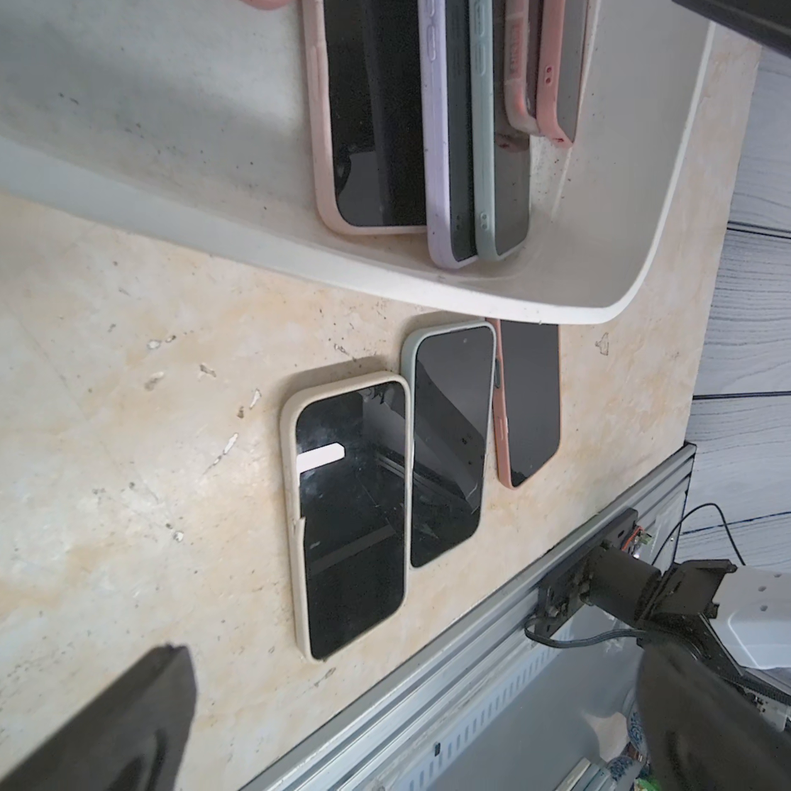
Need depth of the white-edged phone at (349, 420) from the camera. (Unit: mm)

It's about 242 mm away.

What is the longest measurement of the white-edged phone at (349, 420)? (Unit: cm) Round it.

Approximately 15 cm.

